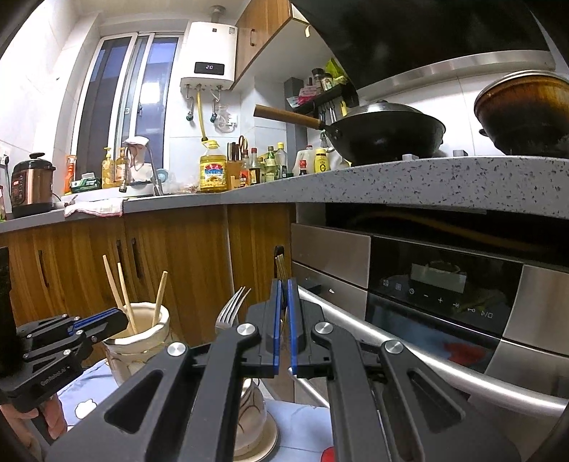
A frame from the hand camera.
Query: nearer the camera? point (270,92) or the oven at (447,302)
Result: the oven at (447,302)
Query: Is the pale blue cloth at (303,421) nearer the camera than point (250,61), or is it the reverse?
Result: the pale blue cloth at (303,421)
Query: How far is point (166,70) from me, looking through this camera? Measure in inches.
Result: 46.4 in
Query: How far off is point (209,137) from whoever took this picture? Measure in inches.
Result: 50.0 in
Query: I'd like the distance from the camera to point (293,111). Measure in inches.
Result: 44.5 in
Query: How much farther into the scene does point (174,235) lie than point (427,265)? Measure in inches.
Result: 21.8 in
